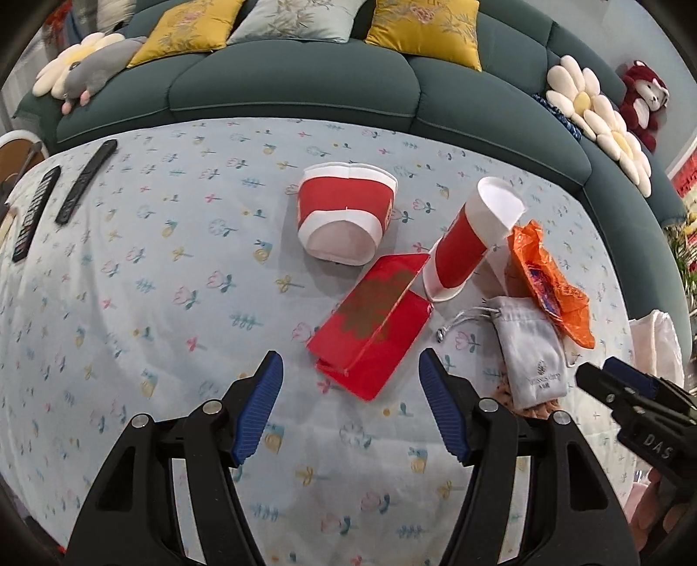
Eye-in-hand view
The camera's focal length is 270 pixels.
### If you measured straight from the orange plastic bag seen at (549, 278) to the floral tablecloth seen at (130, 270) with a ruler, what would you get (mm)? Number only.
393

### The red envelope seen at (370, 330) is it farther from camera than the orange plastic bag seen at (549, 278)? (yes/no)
No

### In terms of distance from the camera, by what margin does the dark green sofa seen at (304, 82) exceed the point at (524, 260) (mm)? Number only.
304

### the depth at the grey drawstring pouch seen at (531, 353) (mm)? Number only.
174

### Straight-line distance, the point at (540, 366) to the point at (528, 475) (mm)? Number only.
98

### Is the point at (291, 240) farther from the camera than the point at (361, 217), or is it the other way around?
point at (291, 240)

